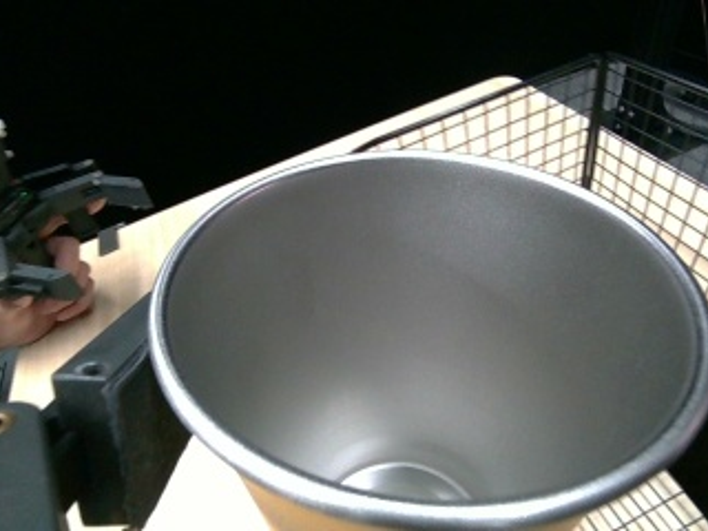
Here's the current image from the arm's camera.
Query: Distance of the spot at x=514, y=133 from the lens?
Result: about 0.497m
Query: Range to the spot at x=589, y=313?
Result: about 0.090m
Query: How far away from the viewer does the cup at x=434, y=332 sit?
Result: about 0.121m
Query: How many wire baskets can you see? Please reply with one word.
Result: One
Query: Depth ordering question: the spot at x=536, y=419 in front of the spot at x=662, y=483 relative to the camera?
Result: yes
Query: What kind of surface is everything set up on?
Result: It is a pale, light wood-coloured tabletop.
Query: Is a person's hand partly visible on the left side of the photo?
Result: Yes, part of a hand can be seen at the left.
